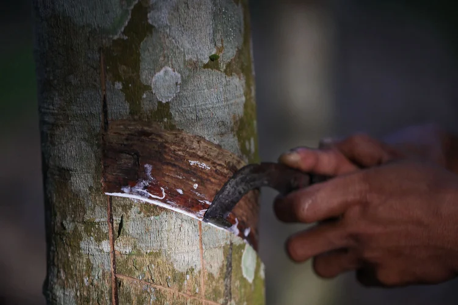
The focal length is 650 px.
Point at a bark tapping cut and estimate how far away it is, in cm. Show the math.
Location: (173, 172)
Opposite edges: (104, 140), (258, 211)
Span in the image = sqrt((258 - 104)^2 + (211 - 140)^2) = 170 px
True span ≈ 14.7 cm
Distance from the camera = focal length * true span / span in the image = 650 * 14.7 / 170 = 56.2 cm
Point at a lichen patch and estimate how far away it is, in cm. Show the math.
Location: (166, 84)
Opposite edges: (161, 101), (170, 67)
Span in the image = sqrt((170 - 161)^2 + (101 - 67)^2) = 35 px
True span ≈ 3.1 cm
Distance from the camera = focal length * true span / span in the image = 650 * 3.1 / 35 = 57.6 cm
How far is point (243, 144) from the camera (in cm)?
62.0
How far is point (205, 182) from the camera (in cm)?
58.2
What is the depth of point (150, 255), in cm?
56.8
